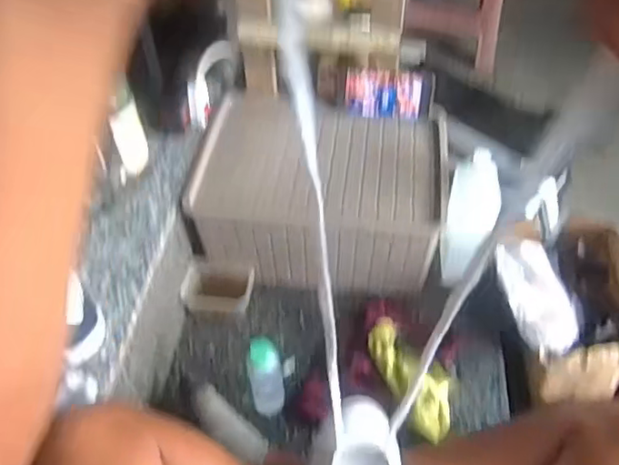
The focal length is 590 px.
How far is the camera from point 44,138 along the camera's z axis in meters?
0.213

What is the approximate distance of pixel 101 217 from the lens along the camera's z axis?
86.9cm

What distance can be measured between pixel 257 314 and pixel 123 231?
0.245m

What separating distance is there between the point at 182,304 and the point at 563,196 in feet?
2.727

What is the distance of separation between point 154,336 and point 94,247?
0.481ft

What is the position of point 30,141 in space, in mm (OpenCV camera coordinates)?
(-97, -32, 209)

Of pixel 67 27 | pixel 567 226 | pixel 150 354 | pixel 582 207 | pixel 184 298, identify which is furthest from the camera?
pixel 582 207

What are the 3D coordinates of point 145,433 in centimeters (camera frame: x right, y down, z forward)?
(-16.1, 19.8, 59.9)

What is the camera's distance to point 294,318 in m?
0.941

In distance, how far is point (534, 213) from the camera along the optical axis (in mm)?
1021

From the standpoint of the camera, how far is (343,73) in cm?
98.6

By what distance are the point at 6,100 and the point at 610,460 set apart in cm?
60.4

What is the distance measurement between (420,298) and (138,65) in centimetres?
57.2

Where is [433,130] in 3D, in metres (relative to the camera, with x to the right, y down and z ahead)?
(0.207, -0.170, 0.981)

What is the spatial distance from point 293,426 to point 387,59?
581 millimetres

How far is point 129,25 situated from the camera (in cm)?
21.8

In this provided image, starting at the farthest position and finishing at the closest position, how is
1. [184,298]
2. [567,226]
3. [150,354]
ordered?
[567,226] > [184,298] > [150,354]

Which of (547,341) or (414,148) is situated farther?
(414,148)

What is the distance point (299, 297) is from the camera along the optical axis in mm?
936

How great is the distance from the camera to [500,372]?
0.889 metres

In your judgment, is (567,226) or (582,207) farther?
(582,207)

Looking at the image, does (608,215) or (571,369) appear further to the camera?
(608,215)

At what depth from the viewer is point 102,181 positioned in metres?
0.888
